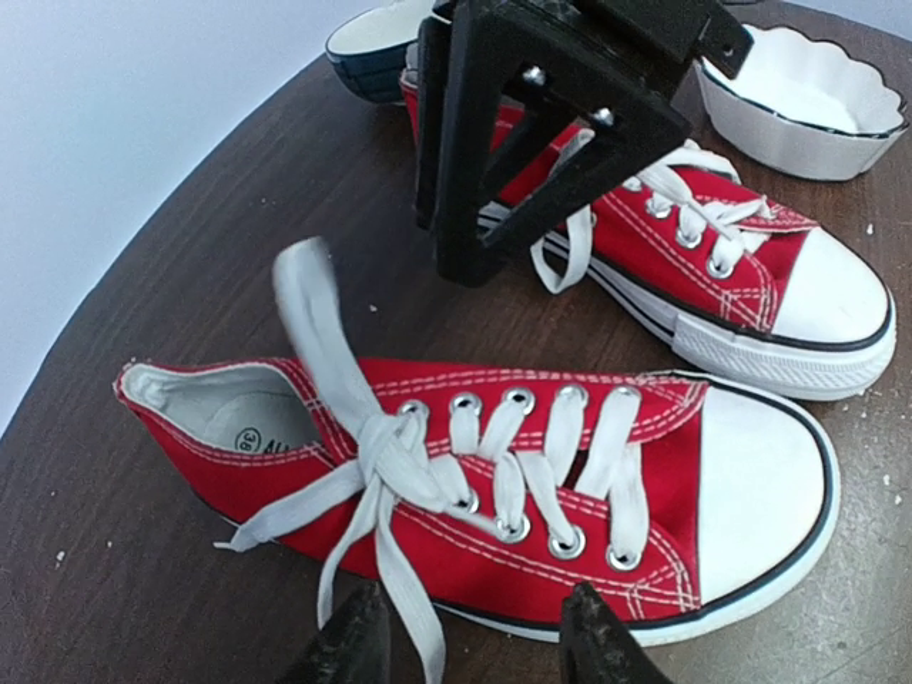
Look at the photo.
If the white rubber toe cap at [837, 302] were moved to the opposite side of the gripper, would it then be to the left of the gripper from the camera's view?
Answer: Yes
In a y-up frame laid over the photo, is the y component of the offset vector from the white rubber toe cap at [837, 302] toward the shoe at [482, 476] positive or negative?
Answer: Negative
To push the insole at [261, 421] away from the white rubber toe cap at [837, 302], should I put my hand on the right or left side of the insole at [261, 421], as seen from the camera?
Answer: Right
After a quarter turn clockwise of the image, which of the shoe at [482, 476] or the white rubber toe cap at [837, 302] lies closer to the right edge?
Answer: The white rubber toe cap
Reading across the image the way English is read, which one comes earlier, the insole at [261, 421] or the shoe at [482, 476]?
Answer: The insole
